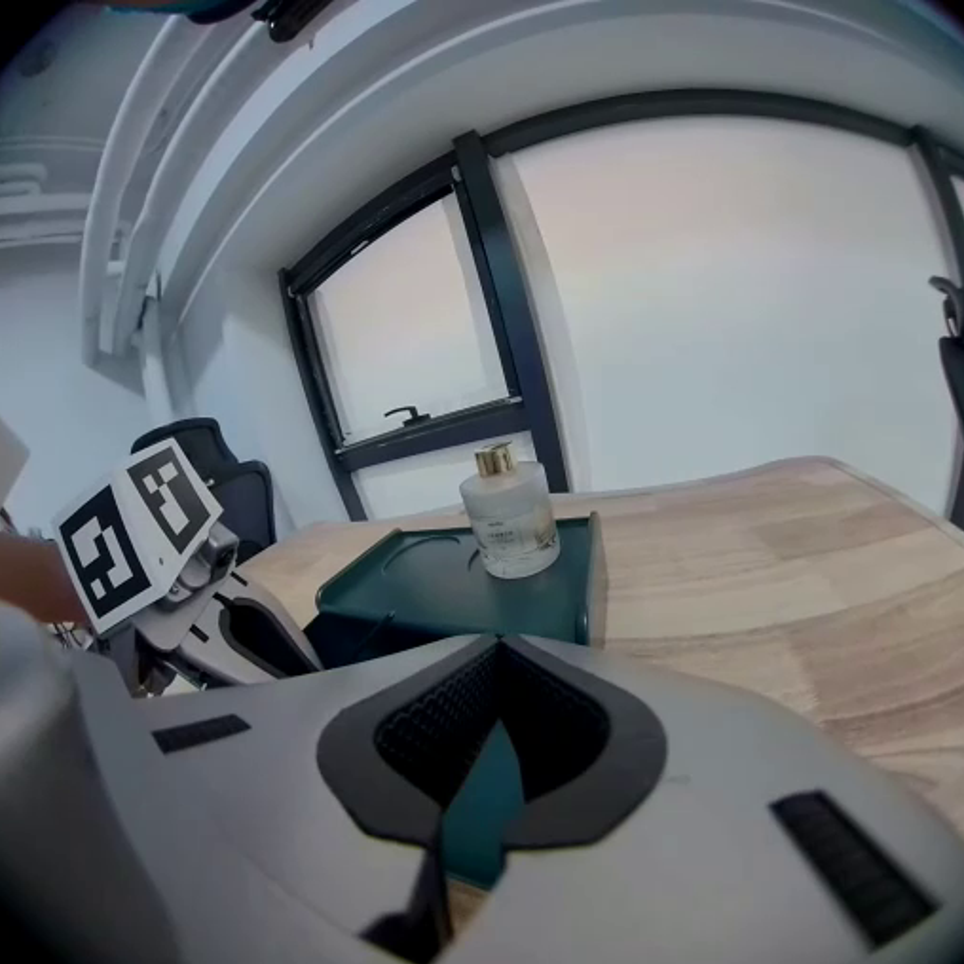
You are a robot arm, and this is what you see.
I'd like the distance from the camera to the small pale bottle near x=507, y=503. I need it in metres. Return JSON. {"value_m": 0.19}
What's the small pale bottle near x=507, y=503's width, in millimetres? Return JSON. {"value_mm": 58}
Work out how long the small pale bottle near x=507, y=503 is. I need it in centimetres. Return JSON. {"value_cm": 10}
